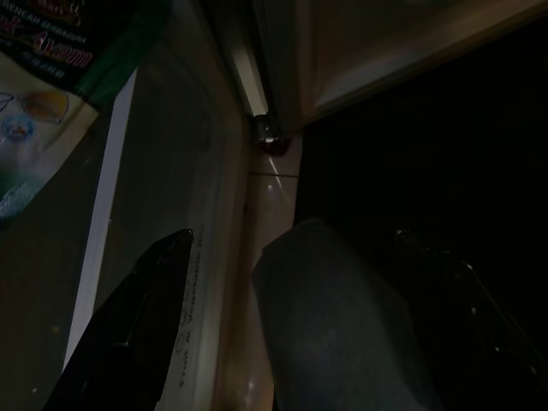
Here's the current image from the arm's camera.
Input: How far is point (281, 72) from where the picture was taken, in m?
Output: 0.321
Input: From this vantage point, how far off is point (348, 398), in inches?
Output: 3.6
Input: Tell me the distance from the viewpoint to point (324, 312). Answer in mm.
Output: 114
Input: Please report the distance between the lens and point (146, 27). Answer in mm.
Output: 209
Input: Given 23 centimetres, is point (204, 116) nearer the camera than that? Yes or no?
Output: no
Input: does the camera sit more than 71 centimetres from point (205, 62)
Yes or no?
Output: no
